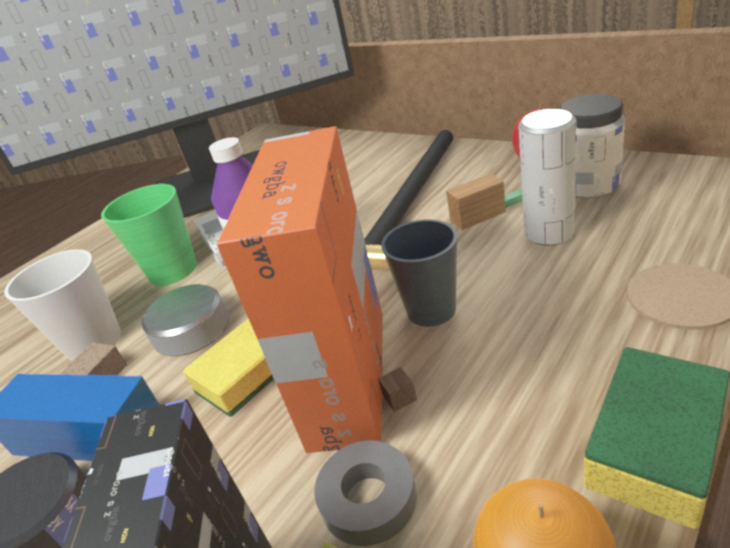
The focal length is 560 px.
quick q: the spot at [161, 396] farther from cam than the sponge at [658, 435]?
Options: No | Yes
Yes
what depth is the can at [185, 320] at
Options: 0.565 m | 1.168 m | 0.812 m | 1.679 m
0.565 m
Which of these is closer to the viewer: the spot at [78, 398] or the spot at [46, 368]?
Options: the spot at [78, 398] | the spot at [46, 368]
the spot at [78, 398]
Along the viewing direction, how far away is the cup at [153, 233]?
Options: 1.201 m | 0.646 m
0.646 m
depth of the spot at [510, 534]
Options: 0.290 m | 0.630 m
0.290 m
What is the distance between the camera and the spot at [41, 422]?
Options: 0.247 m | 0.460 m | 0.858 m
0.460 m
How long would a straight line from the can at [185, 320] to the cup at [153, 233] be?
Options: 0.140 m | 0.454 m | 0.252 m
0.140 m
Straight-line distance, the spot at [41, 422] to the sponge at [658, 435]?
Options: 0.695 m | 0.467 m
0.467 m
